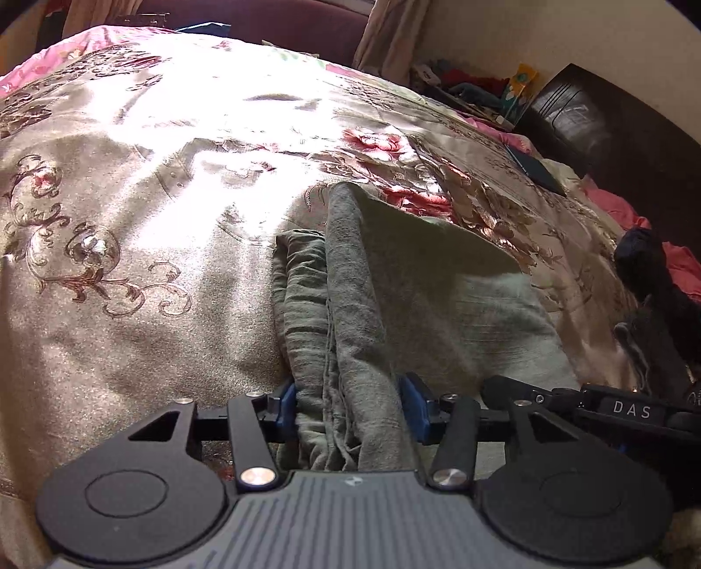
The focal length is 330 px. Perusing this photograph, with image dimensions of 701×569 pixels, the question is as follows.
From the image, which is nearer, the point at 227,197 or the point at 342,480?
the point at 342,480

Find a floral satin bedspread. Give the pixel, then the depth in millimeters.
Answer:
[132, 219], 165 millimeters

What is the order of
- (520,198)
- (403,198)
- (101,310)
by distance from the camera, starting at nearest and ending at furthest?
(101,310), (403,198), (520,198)

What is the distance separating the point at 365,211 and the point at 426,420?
0.405 ft

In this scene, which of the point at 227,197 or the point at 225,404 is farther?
the point at 227,197

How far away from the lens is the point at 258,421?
3.37 inches

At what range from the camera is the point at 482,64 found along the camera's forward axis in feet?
4.919

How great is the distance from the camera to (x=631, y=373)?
1.001ft

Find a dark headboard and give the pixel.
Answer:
[614, 131]

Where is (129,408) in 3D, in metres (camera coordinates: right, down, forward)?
(-0.094, 0.044, 0.110)

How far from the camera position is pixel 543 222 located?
1.455 ft

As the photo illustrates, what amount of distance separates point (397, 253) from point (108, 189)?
201mm

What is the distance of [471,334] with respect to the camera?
0.195 metres

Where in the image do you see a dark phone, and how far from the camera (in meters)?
(537, 169), 0.852 meters

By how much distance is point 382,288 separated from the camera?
0.179m

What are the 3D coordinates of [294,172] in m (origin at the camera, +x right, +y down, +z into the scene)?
(-0.054, -0.122, 0.280)

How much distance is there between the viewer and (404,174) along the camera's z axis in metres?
0.358

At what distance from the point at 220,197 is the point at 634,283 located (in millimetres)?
736

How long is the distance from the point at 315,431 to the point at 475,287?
152mm

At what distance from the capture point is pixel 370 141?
0.405m
